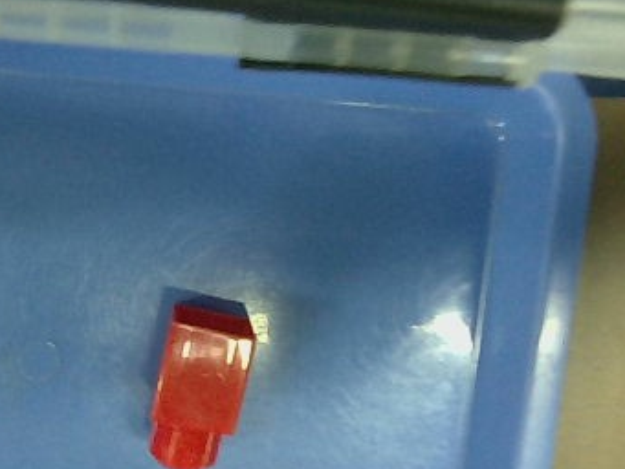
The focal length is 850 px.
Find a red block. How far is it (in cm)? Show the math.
Pixel: (211, 343)
Edge pixels: (159, 382), (243, 401)
Apparent size = √((243 − 159)² + (401 − 382)²) = 86 px
Actual size ≈ 3.3 cm
Depth = focal length × actual size / apparent size = 850 × 3.3 / 86 = 32.6 cm
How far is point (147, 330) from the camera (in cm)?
34.3
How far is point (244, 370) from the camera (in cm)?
32.4
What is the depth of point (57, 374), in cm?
34.4
